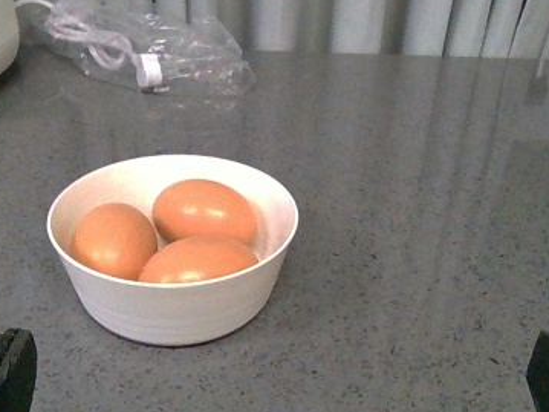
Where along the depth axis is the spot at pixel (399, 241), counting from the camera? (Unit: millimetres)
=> 368
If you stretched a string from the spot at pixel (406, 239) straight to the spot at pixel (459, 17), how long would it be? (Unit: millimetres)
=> 434
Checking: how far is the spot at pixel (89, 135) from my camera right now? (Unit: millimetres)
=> 483
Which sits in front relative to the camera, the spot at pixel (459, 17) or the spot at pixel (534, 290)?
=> spot at pixel (534, 290)
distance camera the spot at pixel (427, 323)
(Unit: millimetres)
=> 303
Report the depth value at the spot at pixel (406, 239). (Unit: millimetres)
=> 369
